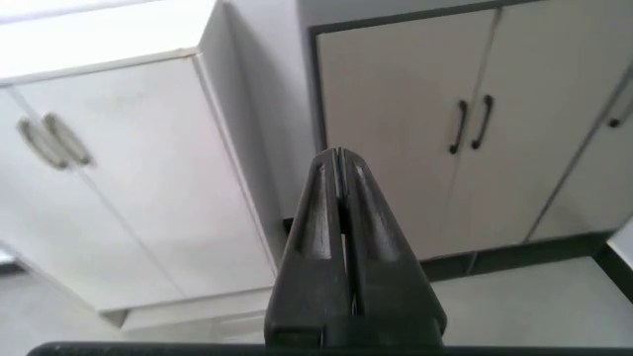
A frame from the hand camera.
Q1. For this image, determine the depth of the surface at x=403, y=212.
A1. around 76 centimeters

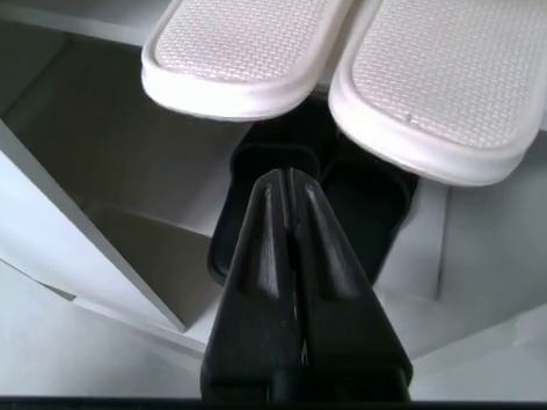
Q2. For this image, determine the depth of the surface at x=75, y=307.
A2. around 68 centimeters

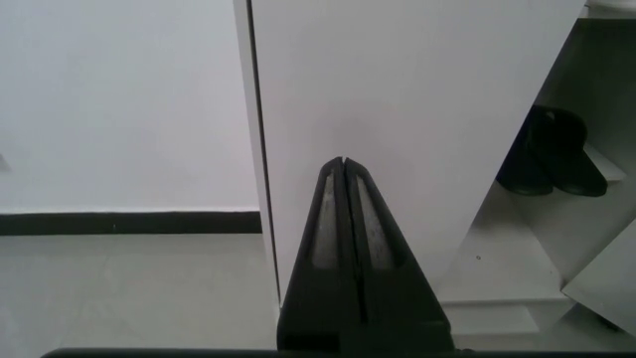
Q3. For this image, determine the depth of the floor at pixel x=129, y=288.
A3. around 65 centimeters

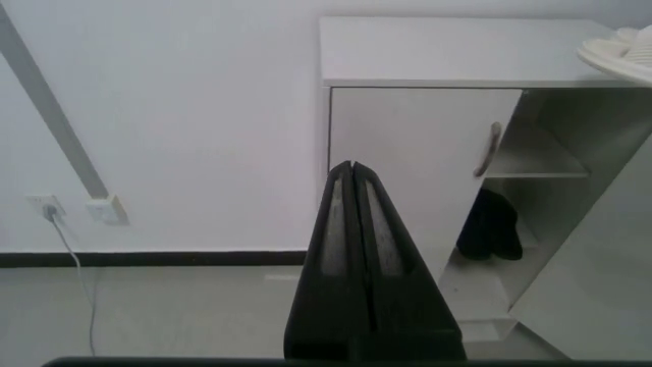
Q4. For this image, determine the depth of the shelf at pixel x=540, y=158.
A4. around 60 centimeters

